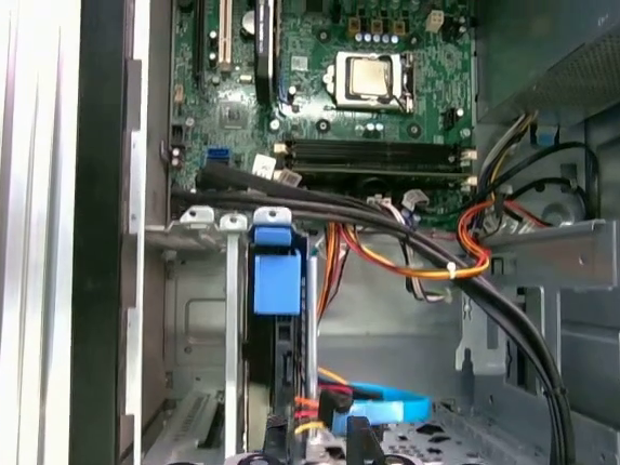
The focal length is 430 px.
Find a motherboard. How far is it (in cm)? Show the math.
Position in the image: (344, 96)
Opposite edges: (171, 102), (471, 102)
Apparent span = 471 - 171 = 300 px
Actual span: about 24.4 cm
Distance from the camera = focal length * actual span / apparent span = 430 * 24.4 / 300 = 35.0 cm
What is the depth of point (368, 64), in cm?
34.1
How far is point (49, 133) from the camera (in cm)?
34.4
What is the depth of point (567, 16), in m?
0.25
